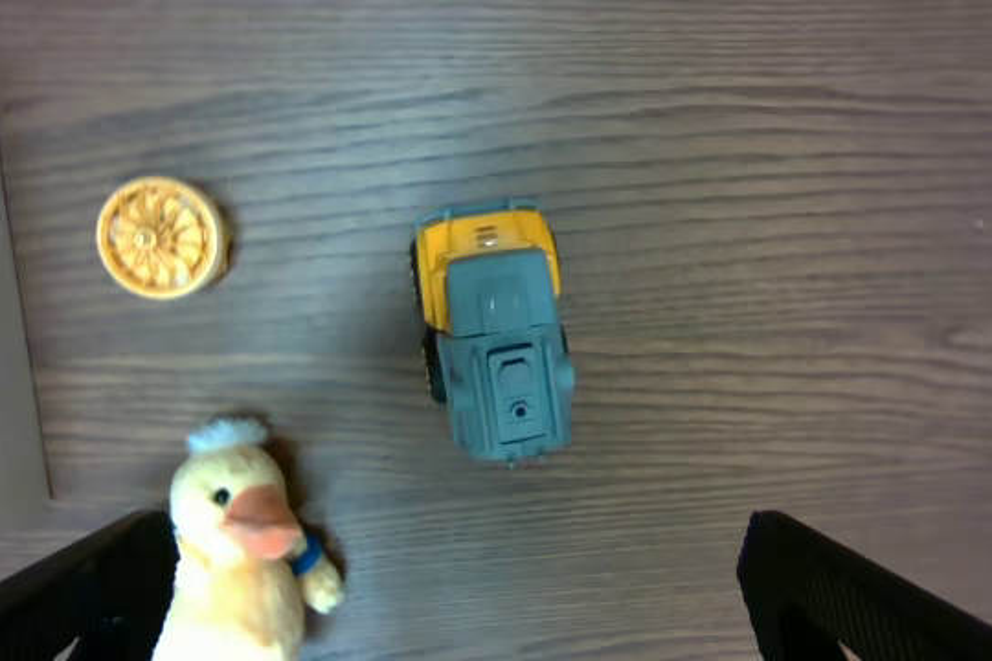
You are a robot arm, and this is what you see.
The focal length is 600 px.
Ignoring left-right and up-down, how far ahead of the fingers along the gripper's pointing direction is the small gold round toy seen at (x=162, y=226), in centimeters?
17.3 centimeters
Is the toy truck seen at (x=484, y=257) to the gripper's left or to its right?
right
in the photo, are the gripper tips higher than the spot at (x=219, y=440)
no
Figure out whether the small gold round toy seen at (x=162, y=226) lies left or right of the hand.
left
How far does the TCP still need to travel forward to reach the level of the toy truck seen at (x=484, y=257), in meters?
0.139 meters
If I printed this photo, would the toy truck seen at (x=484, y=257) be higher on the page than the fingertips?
yes
